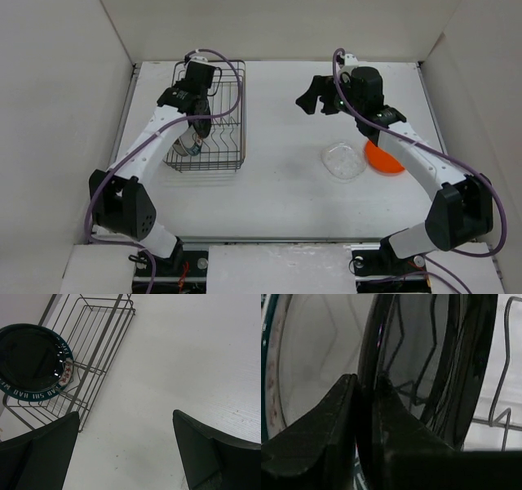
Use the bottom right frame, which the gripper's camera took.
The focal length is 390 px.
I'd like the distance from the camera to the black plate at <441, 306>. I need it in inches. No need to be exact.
About 7 in.
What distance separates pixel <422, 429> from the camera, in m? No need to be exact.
About 0.09 m.
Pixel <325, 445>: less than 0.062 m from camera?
No.
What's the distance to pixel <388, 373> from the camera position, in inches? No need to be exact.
About 6 in.
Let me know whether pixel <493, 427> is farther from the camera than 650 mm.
No.
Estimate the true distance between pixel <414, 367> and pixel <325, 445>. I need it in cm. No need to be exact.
About 10 cm.
